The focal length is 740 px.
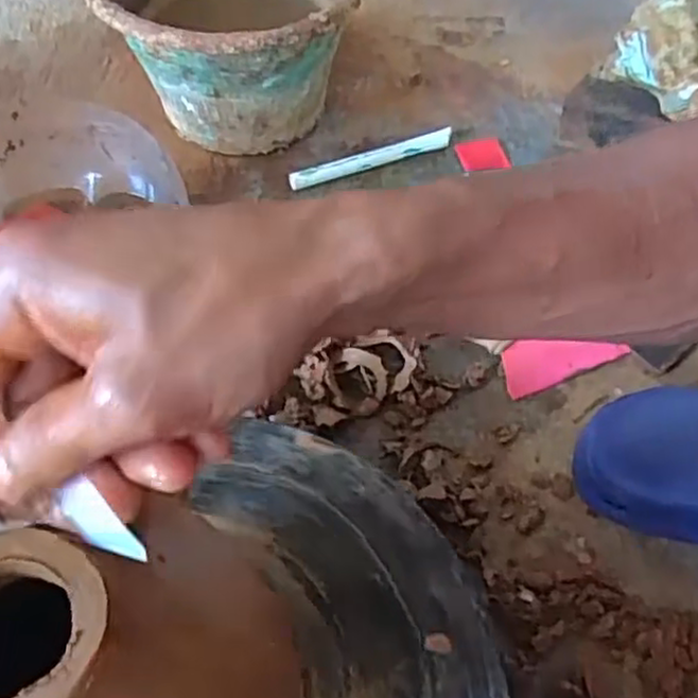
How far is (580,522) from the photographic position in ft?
1.75

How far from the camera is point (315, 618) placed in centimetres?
40.9

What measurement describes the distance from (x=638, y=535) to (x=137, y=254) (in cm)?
44.5

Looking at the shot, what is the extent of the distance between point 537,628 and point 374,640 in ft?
0.44

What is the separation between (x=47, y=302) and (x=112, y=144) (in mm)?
476

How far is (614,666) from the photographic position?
19.14 inches

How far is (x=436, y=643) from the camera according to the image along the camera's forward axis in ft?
1.33

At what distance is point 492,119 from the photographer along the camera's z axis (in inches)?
30.38

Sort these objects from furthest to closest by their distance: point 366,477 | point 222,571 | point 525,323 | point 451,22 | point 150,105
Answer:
point 451,22
point 150,105
point 366,477
point 222,571
point 525,323

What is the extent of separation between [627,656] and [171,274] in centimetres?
42.1

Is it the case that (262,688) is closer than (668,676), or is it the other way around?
(262,688)

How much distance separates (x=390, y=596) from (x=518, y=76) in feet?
2.00

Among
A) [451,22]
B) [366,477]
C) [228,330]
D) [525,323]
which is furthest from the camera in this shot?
[451,22]

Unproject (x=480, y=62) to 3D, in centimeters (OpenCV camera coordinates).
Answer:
(14.9, -32.7, 82.5)

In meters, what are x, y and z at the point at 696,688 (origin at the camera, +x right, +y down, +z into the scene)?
(0.216, 0.210, 0.480)

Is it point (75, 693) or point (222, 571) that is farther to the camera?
point (222, 571)

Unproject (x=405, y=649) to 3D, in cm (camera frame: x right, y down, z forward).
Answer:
(3.0, 15.7, 40.4)

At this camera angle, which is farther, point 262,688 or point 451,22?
point 451,22

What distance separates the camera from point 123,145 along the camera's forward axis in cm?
63.5

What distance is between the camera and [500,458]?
0.56m

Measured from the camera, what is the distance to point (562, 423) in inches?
22.69

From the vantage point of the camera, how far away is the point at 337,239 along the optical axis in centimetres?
21.5

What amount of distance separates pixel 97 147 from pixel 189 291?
0.50 metres
